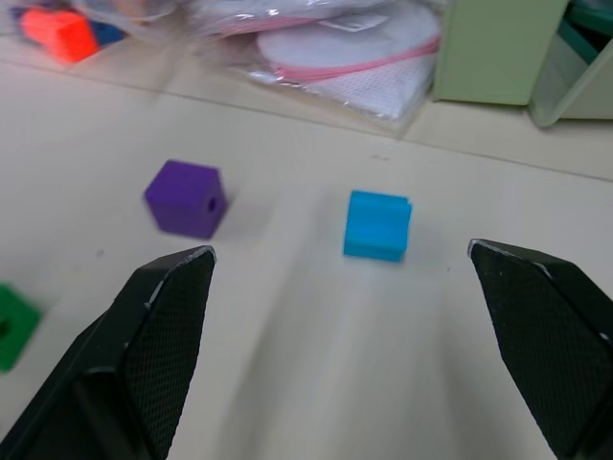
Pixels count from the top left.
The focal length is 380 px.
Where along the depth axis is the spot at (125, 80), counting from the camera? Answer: 30.0 cm or so.
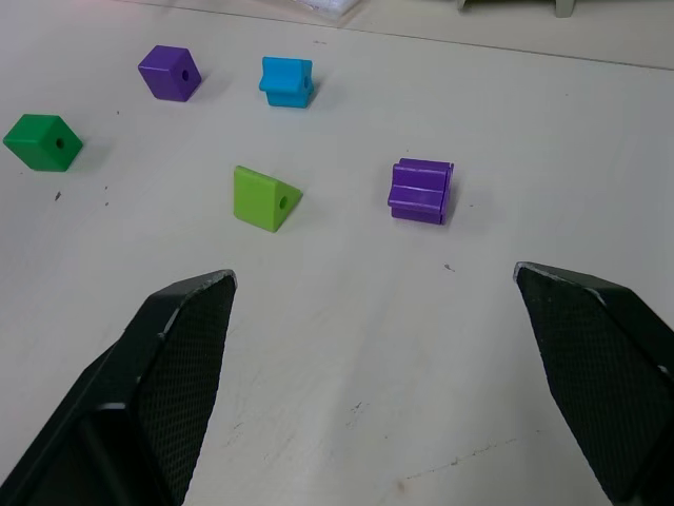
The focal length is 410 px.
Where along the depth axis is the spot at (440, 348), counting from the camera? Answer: 18.7 cm or so.
